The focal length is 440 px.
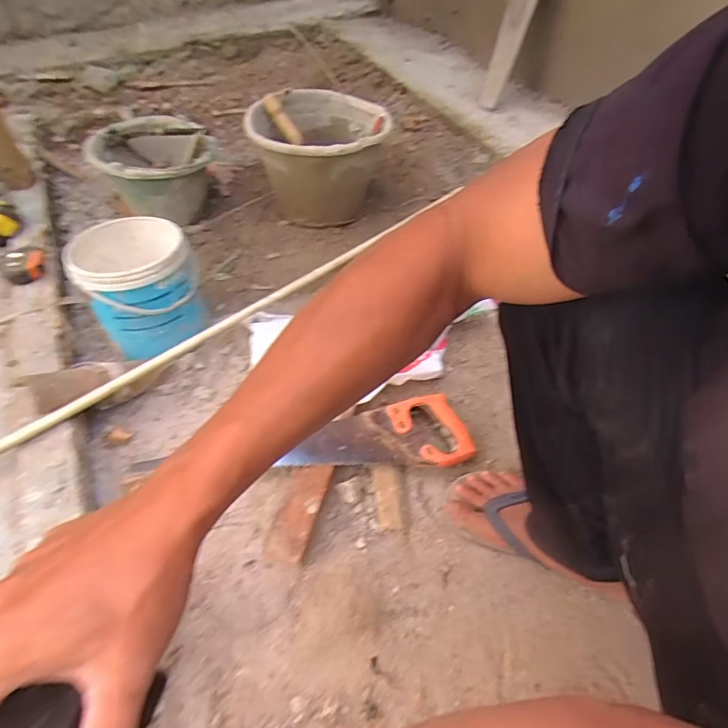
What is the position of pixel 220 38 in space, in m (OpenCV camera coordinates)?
(-0.571, -1.300, 1.768)

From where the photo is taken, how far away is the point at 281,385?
0.862 ft

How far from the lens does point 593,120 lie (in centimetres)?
22.3

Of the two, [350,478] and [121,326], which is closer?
[350,478]

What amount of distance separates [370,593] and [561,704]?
1.030ft

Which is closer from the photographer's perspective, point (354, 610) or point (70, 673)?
point (70, 673)

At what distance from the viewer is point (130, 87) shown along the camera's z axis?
1.506 m

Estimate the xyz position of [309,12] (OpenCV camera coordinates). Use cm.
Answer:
(-23.8, -153.4, 193.4)

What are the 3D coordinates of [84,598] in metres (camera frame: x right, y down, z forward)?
(-0.134, 0.113, 0.213)

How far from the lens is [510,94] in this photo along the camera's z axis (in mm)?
1201

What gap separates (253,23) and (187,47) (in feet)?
0.953

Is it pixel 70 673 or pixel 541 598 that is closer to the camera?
pixel 70 673

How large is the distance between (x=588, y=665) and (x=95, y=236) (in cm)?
92.8

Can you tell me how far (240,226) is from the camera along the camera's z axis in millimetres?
1009

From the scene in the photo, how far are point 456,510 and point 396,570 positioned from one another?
113 mm

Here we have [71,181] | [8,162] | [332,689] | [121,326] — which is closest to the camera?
[332,689]

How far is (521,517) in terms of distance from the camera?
1.882ft

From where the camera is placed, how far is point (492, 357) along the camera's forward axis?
76.6cm

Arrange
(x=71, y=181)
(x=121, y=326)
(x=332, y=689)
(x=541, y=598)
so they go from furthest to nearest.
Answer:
(x=71, y=181) > (x=121, y=326) > (x=541, y=598) > (x=332, y=689)

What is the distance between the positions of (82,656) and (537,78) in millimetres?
1463

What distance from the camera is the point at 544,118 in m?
1.196

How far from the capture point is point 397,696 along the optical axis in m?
0.488

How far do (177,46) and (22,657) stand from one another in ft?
7.185
